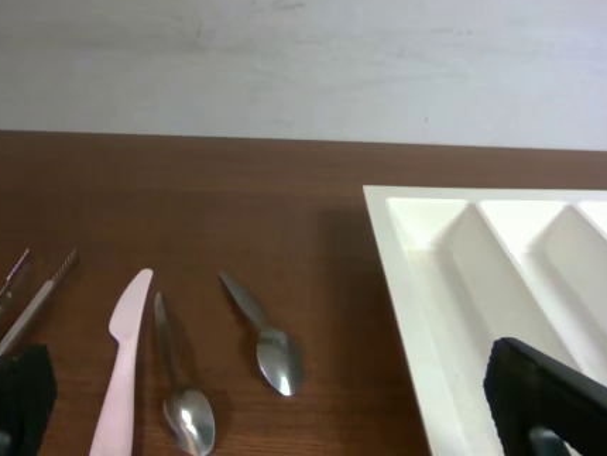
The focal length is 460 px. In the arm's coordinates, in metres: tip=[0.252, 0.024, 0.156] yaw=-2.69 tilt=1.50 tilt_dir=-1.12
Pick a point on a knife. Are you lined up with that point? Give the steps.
Knife: at (117, 411)
Spot straight below the gripper: below the picture
Error right in the picture ~ -0.090 m
Error up in the picture ~ 0.105 m
Picture right, in the arm's axes = (cos(yaw), sin(yaw)) = (cos(-2.69), sin(-2.69)) = (-0.900, -0.436)
Picture up, in the arm's axes = (-sin(yaw), cos(yaw)) = (0.436, -0.900)
Move = error right * picture right + error up * picture up = -0.090 * (-0.900, -0.436) + 0.105 * (0.436, -0.900) = (0.127, -0.055) m
Goal = tip + move = (0.252, 0.024) + (0.127, -0.055) = (0.379, -0.031) m
Distance to move = sqrt(0.127**2 + (-0.055)**2) = 0.138 m
Lined up (within 0.02 m)? 0.138 >= 0.02, so no
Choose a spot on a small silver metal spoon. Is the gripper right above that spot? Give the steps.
Small silver metal spoon: at (277, 349)
Spot straight below the gripper: below the picture
Error right in the picture ~ 0.003 m
Error up in the picture ~ 0.137 m
Picture right, in the arm's axes = (cos(yaw), sin(yaw)) = (cos(-2.69), sin(-2.69)) = (-0.900, -0.436)
Picture up, in the arm's axes = (-sin(yaw), cos(yaw)) = (0.436, -0.900)
Move = error right * picture right + error up * picture up = 0.003 * (-0.900, -0.436) + 0.137 * (0.436, -0.900) = (0.057, -0.125) m
Goal = tip + move = (0.252, 0.024) + (0.057, -0.125) = (0.309, -0.101) m
Distance to move = sqrt(0.057**2 + (-0.125)**2) = 0.137 m
Lined up (within 0.02 m)? 0.137 >= 0.02, so no
